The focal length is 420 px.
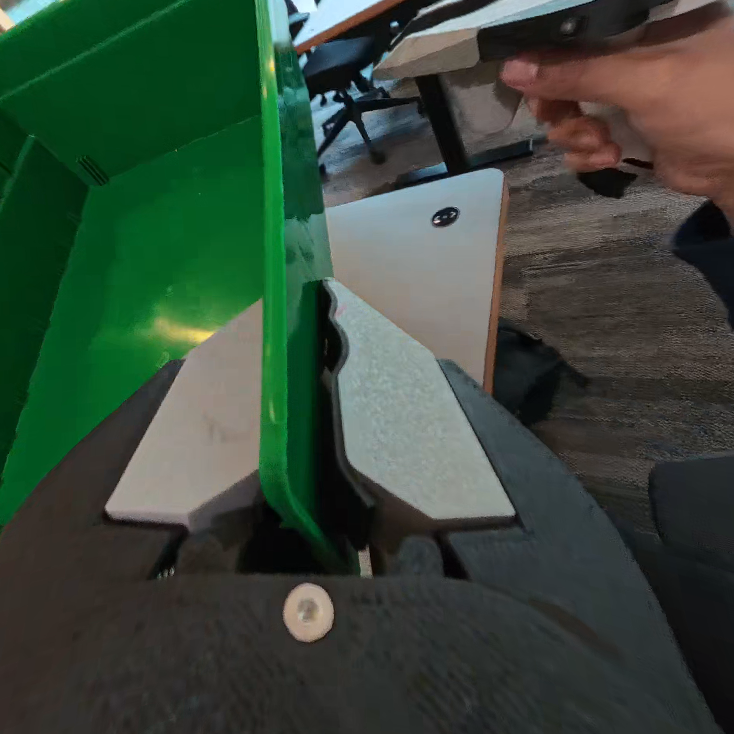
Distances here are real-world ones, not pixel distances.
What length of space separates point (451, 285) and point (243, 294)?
0.294 meters

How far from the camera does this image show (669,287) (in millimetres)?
1178

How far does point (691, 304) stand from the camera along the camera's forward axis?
1134 millimetres

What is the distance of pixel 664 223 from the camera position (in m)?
1.272

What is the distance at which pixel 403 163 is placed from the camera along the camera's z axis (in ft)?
6.415

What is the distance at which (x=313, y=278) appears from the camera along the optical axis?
120mm

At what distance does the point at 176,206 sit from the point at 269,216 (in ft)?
0.645

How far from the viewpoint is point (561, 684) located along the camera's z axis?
52 millimetres

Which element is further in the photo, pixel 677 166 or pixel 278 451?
pixel 677 166

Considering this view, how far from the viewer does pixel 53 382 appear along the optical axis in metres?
0.217

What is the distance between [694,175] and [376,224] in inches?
15.20

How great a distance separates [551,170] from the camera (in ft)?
5.068

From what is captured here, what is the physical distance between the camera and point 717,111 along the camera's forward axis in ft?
0.612

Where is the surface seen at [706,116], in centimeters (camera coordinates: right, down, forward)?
(14.1, -10.8, 18.9)

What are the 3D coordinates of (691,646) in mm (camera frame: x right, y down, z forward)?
(237, 205, 382)

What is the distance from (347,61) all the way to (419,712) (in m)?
2.101

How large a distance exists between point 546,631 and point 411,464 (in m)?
0.028

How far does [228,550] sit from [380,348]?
0.053 metres

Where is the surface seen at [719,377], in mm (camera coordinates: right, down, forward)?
(746, 11, 1038)
